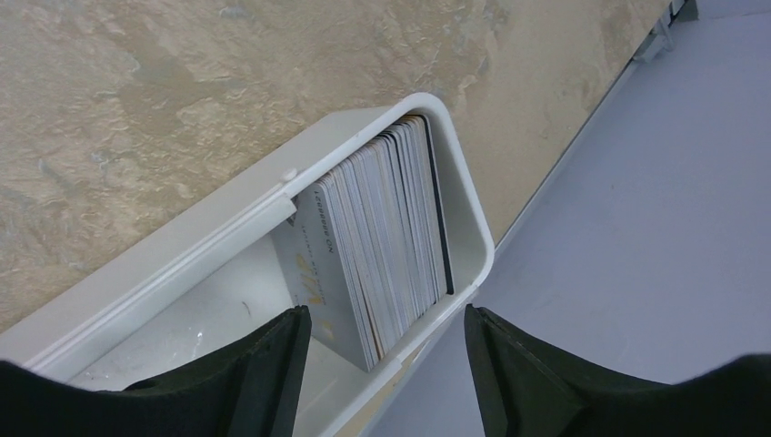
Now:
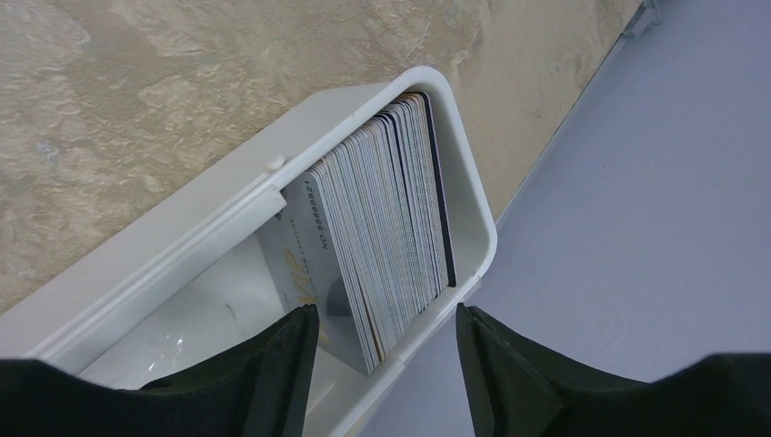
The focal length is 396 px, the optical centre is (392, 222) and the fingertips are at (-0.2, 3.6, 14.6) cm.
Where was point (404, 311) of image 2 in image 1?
[403, 315]
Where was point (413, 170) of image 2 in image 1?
[413, 184]
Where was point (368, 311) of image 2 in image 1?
[369, 313]
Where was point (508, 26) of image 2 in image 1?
[514, 54]
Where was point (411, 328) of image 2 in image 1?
[409, 331]
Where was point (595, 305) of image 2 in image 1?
[600, 320]
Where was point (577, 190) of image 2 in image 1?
[586, 208]
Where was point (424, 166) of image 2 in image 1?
[423, 181]
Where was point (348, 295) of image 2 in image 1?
[351, 297]
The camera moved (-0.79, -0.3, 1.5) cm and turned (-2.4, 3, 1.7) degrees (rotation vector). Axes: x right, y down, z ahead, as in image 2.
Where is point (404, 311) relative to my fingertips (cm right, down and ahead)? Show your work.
In image 1: (403, 315)
Lens distortion: small
Corrected for the turn = (403, 315) rotated by (2.4, -3, -1.7) degrees = (385, 298)
Shift in x = 385 - 404 = -19 px
Pixels from centre = 385 - 392 = -7 px
Depth = (focal length * move right - pixels from centre * move ahead) / shift = (396 * (-0.79) - (-7) * 1.5) / (-19) = (-312.84 - (-10.5)) / (-19) = -302.34 / (-19) = 15.9 cm
Right of the camera = (x - centre x) * depth / focal length = (404 - 392) * 15.9 / 396 = 0.5 cm
Down from the camera = (y - centre y) * depth / focal length = (311 - 222) * 15.9 / 396 = 3.6 cm
Offset = (right, down, depth) - fingertips = (0.5, 3.6, 15.9) - (-0.2, 3.6, 14.6) = (0.7, 0.0, 1.3) cm
Would closing now pinch that exact spot? maybe
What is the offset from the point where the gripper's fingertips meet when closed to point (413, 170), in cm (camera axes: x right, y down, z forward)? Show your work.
In image 1: (413, 184)
Lens distortion: small
Corrected for the turn = (413, 184) rotated by (2.4, -3, -1.7) degrees = (391, 167)
Shift in x = 391 - 413 = -22 px
Pixels from centre = 391 - 392 = -1 px
Depth = (focal length * move right - pixels from centre * move ahead) / shift = (396 * (-0.79) - (-1) * 1.5) / (-22) = (-312.84 - (-1.5)) / (-22) = -311.34 / (-22) = 14.2 cm
Right of the camera = (x - centre x) * depth / focal length = (413 - 392) * 14.2 / 396 = 0.8 cm
Down from the camera = (y - centre y) * depth / focal length = (170 - 222) * 14.2 / 396 = -1.9 cm
Offset = (right, down, depth) - fingertips = (0.8, -1.9, 14.2) - (-0.2, 3.6, 14.6) = (1.0, -5.5, -0.4) cm
Would closing now pinch that exact spot? no
